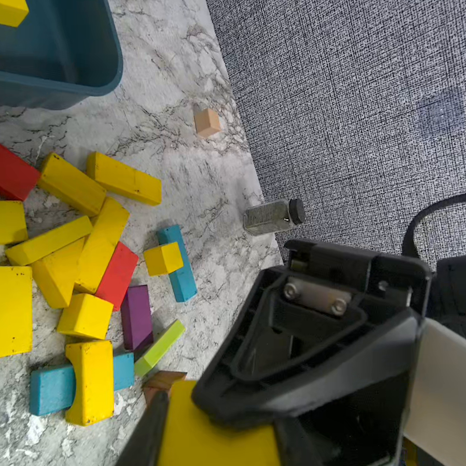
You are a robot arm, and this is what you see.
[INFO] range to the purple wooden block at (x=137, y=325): 29.8 centimeters
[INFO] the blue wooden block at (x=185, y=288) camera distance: 36.8 centimeters
